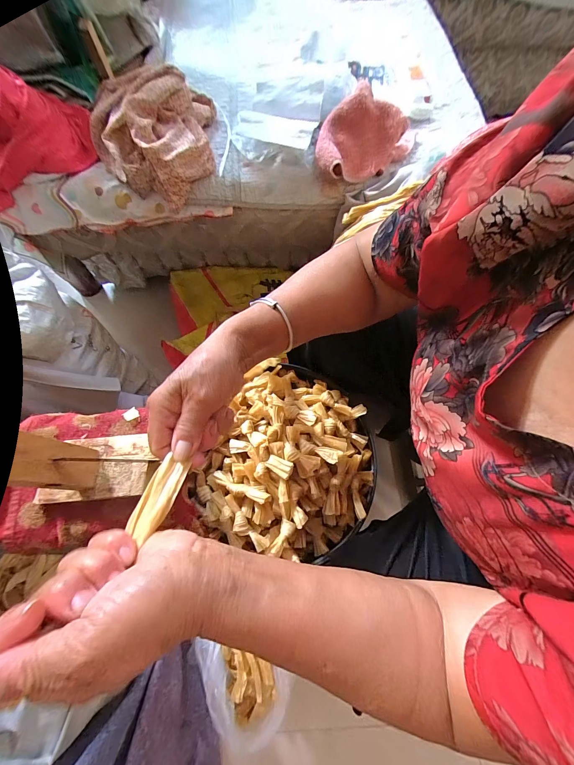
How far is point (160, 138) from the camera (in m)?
0.486
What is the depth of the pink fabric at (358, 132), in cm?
52.6
